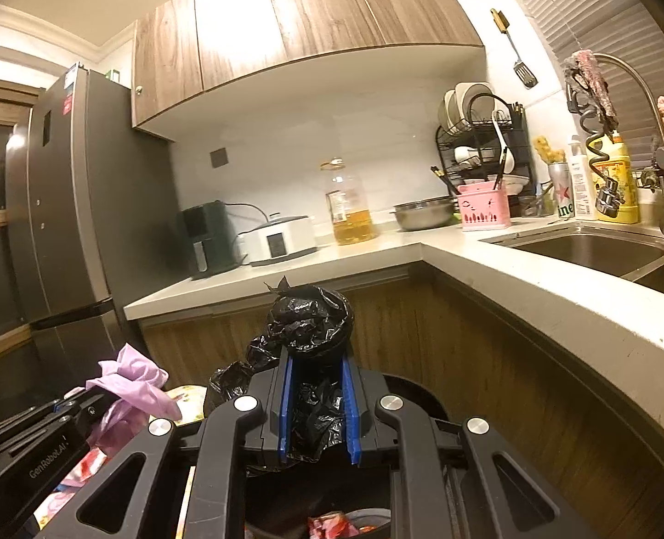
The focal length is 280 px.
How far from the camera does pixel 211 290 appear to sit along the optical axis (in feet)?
2.50

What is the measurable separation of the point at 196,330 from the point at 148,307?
0.611 feet

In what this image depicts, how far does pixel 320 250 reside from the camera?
3.483 ft

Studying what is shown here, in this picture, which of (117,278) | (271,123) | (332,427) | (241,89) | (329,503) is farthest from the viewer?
(271,123)

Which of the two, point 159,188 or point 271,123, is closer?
point 159,188

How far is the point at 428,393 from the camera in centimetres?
25.4

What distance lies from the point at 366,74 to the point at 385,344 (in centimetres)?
112.5

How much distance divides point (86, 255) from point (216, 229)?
555 millimetres

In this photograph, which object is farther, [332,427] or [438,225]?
[438,225]

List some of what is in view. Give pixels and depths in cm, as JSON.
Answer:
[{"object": "black bin", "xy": [318, 523], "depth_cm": 29.4}, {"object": "wadded black plastic bag", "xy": [314, 323], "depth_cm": 10.5}]

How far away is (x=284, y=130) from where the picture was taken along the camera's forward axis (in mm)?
1223

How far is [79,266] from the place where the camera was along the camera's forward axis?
643mm

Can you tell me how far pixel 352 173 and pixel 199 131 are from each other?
0.84 m

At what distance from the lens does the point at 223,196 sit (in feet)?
4.19

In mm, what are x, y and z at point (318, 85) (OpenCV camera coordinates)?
(-48, -837, 1091)

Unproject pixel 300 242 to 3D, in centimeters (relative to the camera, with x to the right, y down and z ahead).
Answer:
(-11.2, -9.9, 102.1)

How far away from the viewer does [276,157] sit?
1.25 meters

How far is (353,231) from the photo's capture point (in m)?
1.06
